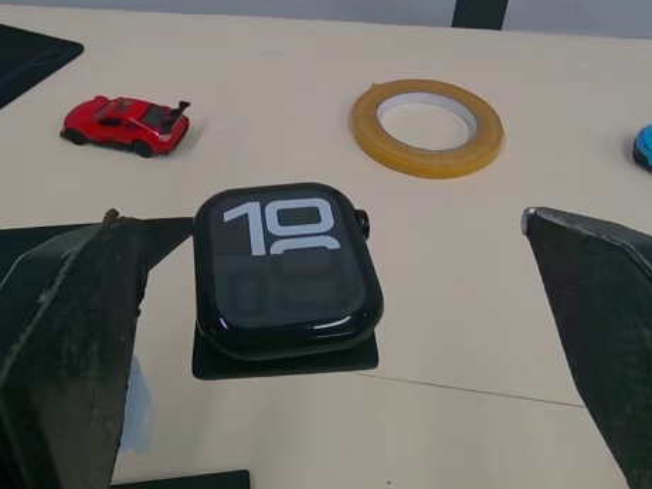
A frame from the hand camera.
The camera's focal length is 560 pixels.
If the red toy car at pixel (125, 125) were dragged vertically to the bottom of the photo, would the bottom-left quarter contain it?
yes
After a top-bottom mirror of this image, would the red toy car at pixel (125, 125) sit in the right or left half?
left
